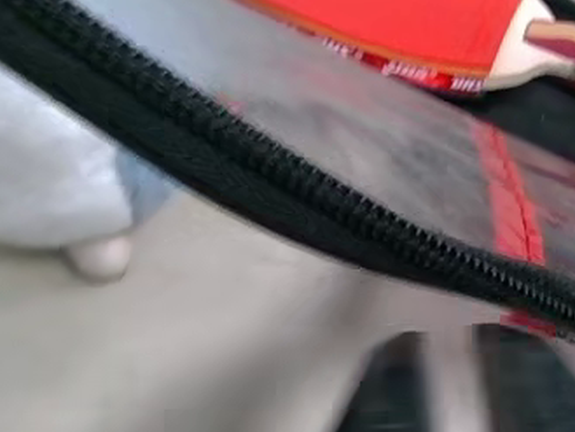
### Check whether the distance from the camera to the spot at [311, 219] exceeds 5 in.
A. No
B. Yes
A. No

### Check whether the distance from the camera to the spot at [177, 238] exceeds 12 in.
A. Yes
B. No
B. No

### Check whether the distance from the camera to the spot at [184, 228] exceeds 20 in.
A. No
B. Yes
A. No

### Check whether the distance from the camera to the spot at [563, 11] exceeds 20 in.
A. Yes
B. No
B. No

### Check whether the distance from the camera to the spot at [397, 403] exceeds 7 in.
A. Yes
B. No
B. No

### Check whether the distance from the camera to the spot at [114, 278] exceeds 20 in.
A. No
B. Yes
A. No

